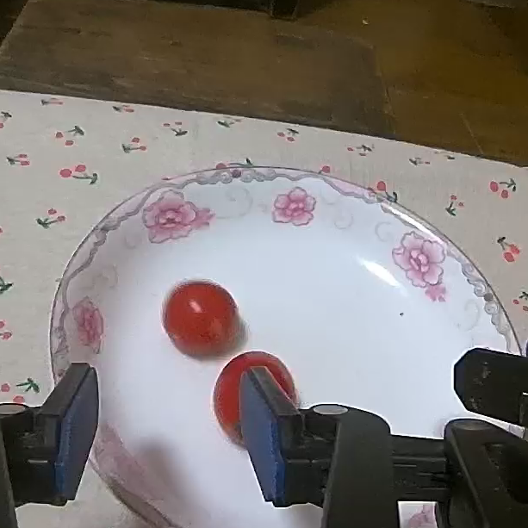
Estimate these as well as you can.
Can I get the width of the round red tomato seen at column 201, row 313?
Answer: about 2.9 cm
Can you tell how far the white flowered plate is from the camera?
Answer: about 28.8 cm
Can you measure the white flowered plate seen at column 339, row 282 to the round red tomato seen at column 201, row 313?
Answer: about 7.9 cm
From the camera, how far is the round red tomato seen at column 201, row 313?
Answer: about 24.3 cm
